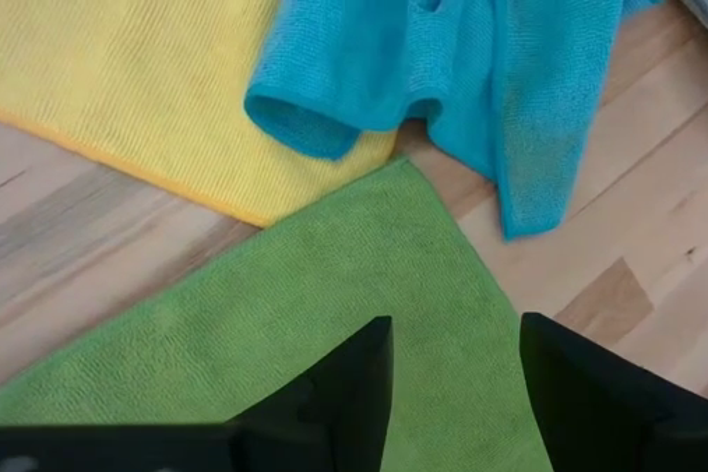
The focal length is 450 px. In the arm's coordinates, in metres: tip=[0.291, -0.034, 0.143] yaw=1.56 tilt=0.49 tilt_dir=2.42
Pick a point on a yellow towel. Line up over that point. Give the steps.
Yellow towel: pixel (116, 76)
Going straight down, the gripper lands at: (345, 295)
Gap right in the image ≈ -0.112 m
Gap up in the image ≈ 0.109 m
Image right, in the arm's axes = (cos(yaw), sin(yaw)) = (cos(1.56), sin(1.56)) = (0.011, 1.000)
Image up, in the arm's axes = (-sin(yaw), cos(yaw)) = (-1.000, 0.011)
Move = gap right × image right + gap up × image up = -0.112 × (0.011, 1.000) + 0.109 × (-1.000, 0.011) = (-0.110, -0.111) m
New position = tip + move = (0.291, -0.034) + (-0.110, -0.111) = (0.181, -0.145) m
Length of the move = √((-0.110)² + (-0.111)²) = 0.156 m
Lined up before the move (within 0.02 m)? 0.156 ≥ 0.02, so no
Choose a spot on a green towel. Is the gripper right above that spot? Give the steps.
Green towel: pixel (370, 256)
Going straight down, the gripper lands at: (345, 295)
Gap right in the image ≈ 0.014 m
Gap up in the image ≈ 0.021 m
Image right, in the arm's axes = (cos(yaw), sin(yaw)) = (cos(1.56), sin(1.56)) = (0.011, 1.000)
Image up, in the arm's axes = (-sin(yaw), cos(yaw)) = (-1.000, 0.011)
Move = gap right × image right + gap up × image up = 0.014 × (0.011, 1.000) + 0.021 × (-1.000, 0.011) = (-0.021, 0.014) m
New position = tip + move = (0.291, -0.034) + (-0.021, 0.014) = (0.270, -0.020) m
Length of the move = √((-0.021)² + 0.014²) = 0.025 m
Lined up (within 0.02 m)? 0.025 ≥ 0.02, so no
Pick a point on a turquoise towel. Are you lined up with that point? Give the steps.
Turquoise towel: pixel (488, 67)
Going straight down, the gripper lands at: (345, 295)
Gap right in the image ≈ 0.075 m
Gap up in the image ≈ 0.126 m
Image right, in the arm's axes = (cos(yaw), sin(yaw)) = (cos(1.56), sin(1.56)) = (0.011, 1.000)
Image up, in the arm's axes = (-sin(yaw), cos(yaw)) = (-1.000, 0.011)
Move = gap right × image right + gap up × image up = 0.075 × (0.011, 1.000) + 0.126 × (-1.000, 0.011) = (-0.125, 0.076) m
New position = tip + move = (0.291, -0.034) + (-0.125, 0.076) = (0.166, 0.042) m
Length of the move = √((-0.125)² + 0.076²) = 0.146 m
Lined up (within 0.02 m)? 0.146 ≥ 0.02, so no
